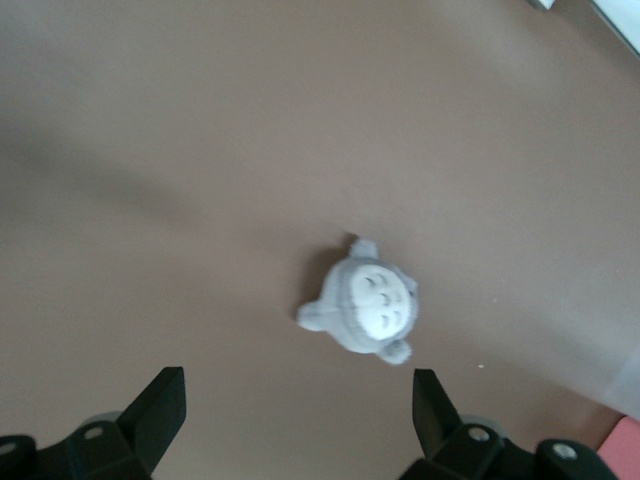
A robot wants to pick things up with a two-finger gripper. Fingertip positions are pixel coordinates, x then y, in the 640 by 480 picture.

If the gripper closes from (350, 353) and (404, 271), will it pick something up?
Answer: Yes

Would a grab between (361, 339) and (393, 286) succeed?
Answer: No

